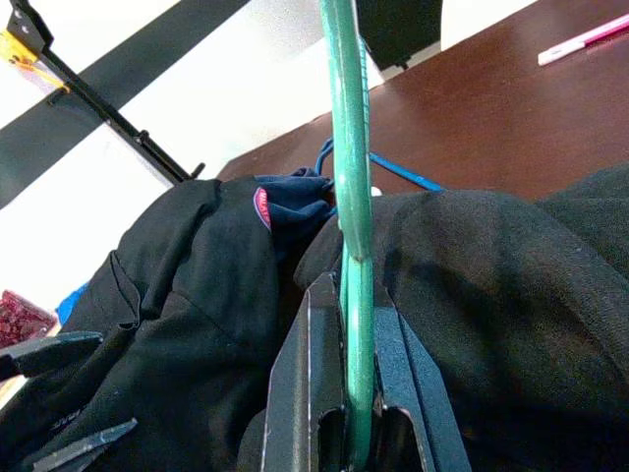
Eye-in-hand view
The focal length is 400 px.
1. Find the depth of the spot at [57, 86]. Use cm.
It's about 80.0cm away.
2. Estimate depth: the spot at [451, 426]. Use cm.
It's roughly 6.5cm from the lens.
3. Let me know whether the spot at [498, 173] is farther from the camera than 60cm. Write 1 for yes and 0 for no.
0
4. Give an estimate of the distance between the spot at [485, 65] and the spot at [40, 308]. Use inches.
That's roughly 29.7in.
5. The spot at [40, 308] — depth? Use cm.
The camera is 67.7cm from the spot at [40, 308].
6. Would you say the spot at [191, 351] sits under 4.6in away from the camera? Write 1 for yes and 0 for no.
0
